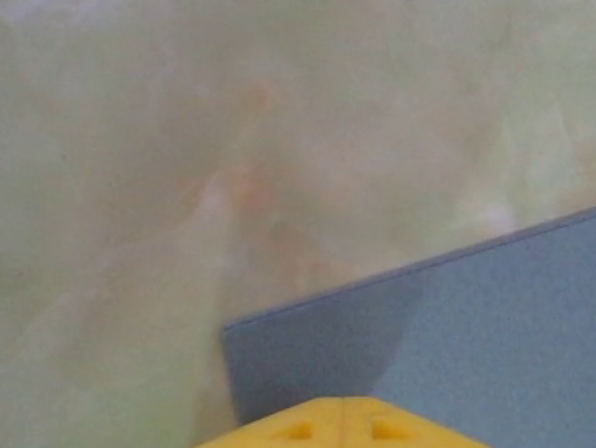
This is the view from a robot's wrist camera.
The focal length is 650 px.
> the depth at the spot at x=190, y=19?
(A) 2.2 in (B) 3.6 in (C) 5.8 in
B
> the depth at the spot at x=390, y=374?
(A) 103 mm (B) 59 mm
A
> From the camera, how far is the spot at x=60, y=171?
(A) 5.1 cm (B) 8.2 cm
B
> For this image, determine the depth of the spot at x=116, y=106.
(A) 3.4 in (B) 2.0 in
A
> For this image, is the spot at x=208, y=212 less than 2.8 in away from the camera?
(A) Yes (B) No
B
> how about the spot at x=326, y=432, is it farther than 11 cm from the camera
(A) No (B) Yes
A
